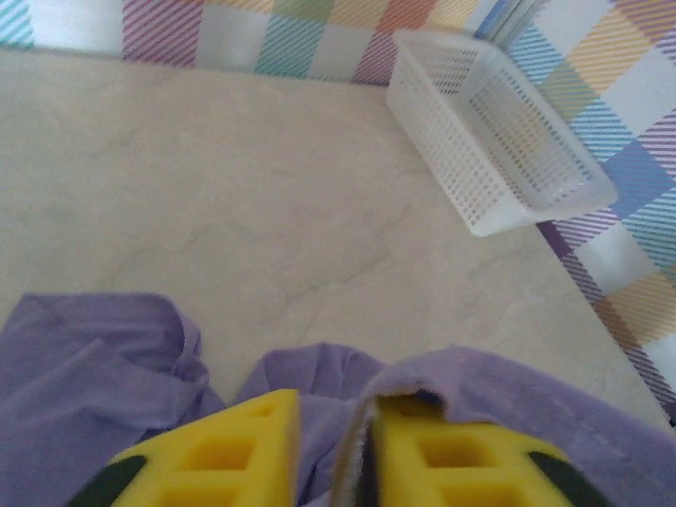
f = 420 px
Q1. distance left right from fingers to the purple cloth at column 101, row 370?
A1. Left 0.174 m.

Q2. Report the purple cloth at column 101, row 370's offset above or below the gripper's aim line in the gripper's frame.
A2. Down 0.141 m.

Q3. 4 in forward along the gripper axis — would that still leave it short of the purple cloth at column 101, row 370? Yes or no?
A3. Yes.

